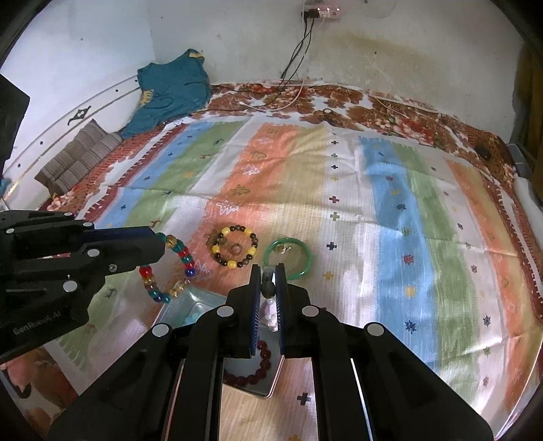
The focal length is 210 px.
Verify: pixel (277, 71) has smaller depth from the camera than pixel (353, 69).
No.
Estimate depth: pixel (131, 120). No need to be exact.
714 millimetres.
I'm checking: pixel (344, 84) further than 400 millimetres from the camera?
Yes.
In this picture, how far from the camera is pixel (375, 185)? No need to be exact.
420 millimetres.
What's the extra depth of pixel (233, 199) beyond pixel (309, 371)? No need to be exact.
205 millimetres.
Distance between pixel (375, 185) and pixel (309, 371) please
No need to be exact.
391 millimetres.
